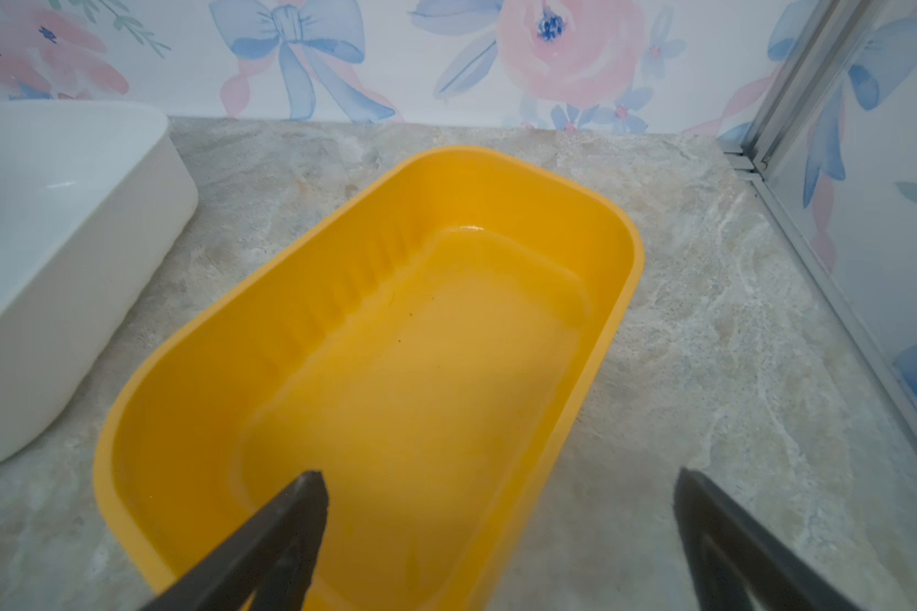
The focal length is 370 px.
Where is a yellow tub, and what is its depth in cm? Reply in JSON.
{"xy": [398, 361], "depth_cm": 22.6}
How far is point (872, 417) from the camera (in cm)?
22.1
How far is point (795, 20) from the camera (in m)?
0.35
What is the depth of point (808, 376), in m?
0.23
